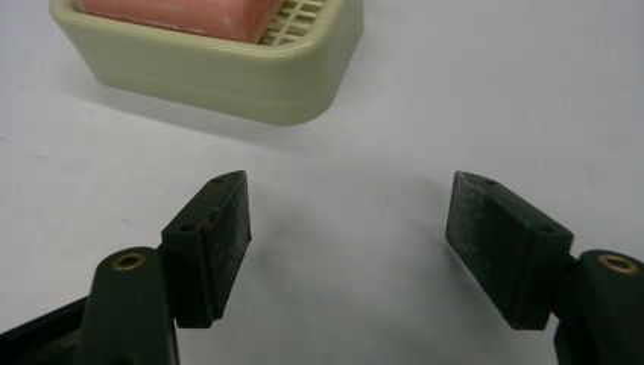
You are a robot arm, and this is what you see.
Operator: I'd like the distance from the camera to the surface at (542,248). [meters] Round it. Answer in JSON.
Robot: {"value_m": 0.06}
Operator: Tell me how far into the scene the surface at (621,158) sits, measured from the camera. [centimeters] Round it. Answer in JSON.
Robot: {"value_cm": 12}
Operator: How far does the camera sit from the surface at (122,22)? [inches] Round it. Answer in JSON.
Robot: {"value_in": 5}
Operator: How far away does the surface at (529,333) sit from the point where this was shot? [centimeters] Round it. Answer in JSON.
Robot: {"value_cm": 9}
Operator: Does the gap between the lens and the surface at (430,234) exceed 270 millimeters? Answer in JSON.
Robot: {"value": false}
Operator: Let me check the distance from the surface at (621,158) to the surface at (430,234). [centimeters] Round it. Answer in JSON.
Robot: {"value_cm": 8}
